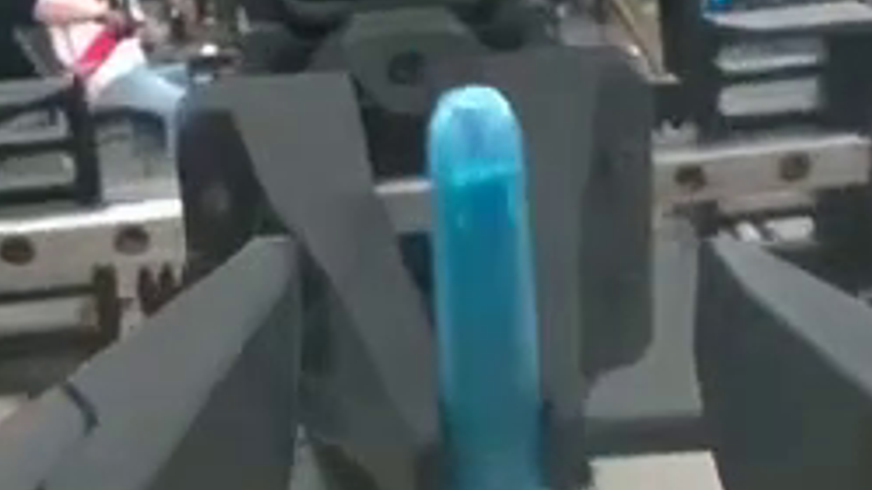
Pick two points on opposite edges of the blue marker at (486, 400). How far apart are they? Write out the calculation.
True span ≈ 1.1 cm
Edge pixels: (442, 401), (540, 400)
Apparent span = sqrt((540 - 442)^2 + (401 - 400)^2) = 98 px
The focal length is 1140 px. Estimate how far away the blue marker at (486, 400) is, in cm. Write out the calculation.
Distance = focal length * true span / apparent span = 1140 * 1.1 / 98 = 12.8 cm
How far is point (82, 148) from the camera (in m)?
0.206
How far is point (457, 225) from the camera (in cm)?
12.2
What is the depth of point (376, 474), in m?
0.142
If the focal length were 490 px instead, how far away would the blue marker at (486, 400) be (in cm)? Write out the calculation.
Distance = focal length * true span / apparent span = 490 * 1.1 / 98 = 5.5 cm
